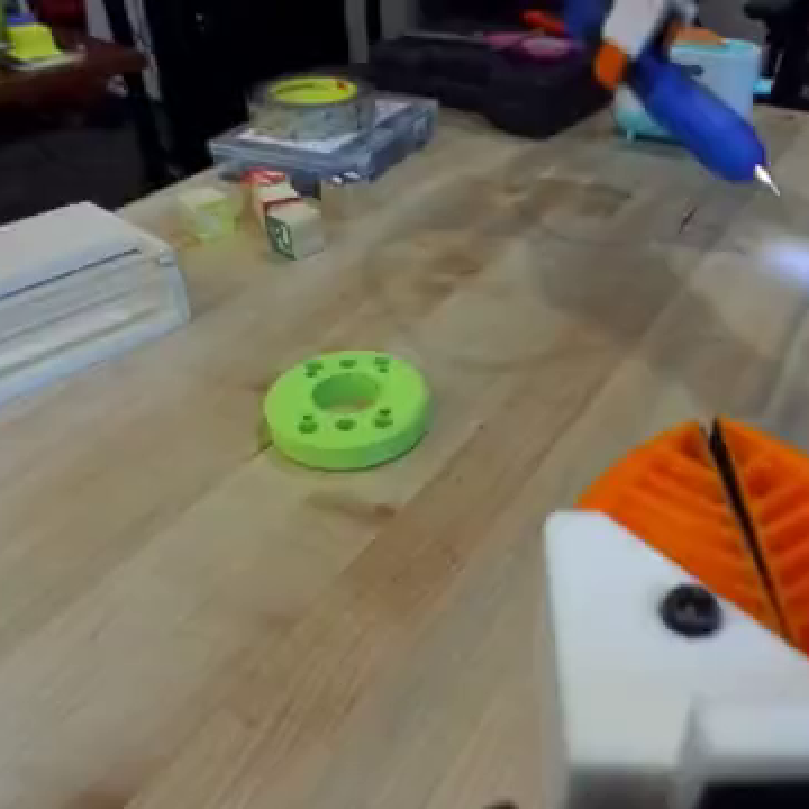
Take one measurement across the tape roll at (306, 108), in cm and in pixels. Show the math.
Physical span ≈ 10.7 cm
Edge pixels: (250, 107), (374, 107)
Span in the image = 374 − 250 = 124 px
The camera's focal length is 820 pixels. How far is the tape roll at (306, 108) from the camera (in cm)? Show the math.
Depth = focal length × physical span / span in the image = 820 × 10.7 / 124 = 70.8 cm
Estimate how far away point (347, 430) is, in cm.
43.0
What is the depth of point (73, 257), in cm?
49.6
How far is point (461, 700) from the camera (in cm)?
31.9
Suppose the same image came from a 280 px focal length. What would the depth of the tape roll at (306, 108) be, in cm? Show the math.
Depth = focal length × physical span / span in the image = 280 × 10.7 / 124 = 24.2 cm
